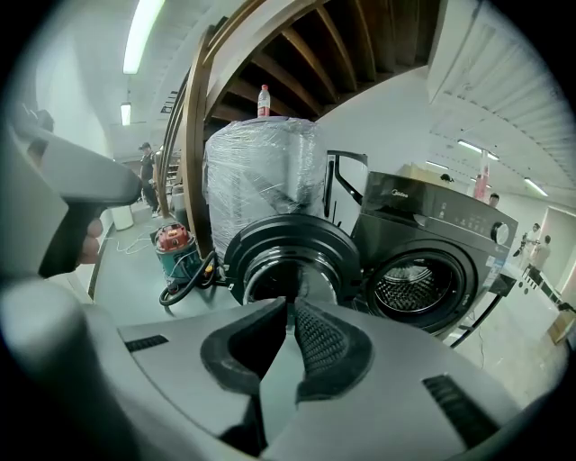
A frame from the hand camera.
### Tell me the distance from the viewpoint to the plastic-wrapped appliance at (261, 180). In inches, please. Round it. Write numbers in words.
twenty-two inches

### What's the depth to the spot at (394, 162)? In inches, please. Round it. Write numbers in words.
fifty inches

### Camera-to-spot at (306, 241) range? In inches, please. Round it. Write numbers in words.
fourteen inches

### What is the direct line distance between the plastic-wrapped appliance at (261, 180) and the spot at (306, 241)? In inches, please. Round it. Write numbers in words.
fifteen inches

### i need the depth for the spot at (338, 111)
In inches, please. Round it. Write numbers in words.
fifty-one inches

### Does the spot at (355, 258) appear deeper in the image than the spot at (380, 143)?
no

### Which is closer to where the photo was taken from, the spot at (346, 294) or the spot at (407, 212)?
the spot at (407, 212)

